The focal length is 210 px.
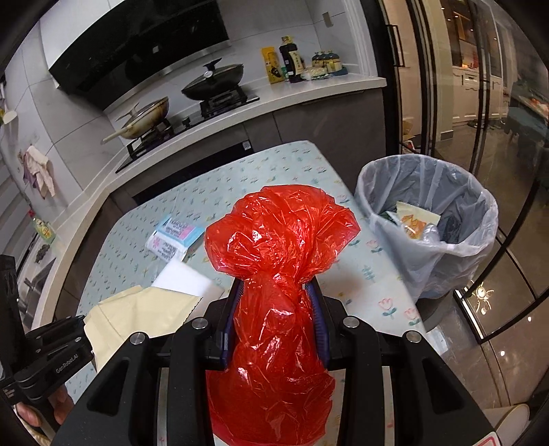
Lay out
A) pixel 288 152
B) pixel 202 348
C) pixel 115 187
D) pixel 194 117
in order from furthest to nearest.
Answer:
pixel 194 117 → pixel 115 187 → pixel 288 152 → pixel 202 348

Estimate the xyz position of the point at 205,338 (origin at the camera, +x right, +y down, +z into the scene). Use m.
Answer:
(-0.027, 0.041, 0.071)

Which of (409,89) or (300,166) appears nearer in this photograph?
(300,166)

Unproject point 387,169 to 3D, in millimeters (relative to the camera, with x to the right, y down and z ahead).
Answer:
(212, -116, 355)

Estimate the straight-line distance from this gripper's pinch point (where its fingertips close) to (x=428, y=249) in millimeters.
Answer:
174

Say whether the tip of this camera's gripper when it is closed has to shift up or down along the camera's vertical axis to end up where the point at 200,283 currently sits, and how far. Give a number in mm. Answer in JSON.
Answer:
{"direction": "down", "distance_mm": 31}

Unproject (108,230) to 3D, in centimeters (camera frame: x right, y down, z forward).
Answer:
(-70.1, -0.4, 68.8)

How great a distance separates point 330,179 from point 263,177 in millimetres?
140

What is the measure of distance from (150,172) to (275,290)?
88.2 centimetres

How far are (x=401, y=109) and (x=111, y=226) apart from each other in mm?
1423

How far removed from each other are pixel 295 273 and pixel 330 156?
89.3cm

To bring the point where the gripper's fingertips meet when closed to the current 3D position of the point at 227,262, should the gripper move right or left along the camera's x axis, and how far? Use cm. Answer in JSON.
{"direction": "left", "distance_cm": 2.6}

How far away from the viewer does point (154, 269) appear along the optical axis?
1.105ft

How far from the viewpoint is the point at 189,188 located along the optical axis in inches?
19.92

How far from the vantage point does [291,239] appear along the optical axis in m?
0.108

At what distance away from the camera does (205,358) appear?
63 mm

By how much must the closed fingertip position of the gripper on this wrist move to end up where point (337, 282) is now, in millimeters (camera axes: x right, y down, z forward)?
(67, 20, 94)

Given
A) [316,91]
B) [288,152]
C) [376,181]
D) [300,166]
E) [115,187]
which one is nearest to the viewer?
[376,181]

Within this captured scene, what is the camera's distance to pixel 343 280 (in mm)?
223

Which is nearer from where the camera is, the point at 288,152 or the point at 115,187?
the point at 288,152

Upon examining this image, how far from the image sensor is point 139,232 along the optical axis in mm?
453

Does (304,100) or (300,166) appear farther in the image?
(304,100)

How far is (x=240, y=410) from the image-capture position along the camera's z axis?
64 mm

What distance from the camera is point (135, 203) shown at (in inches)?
32.28

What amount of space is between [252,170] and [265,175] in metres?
0.049

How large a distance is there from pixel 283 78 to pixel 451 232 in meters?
1.169

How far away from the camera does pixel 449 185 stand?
30.3 cm
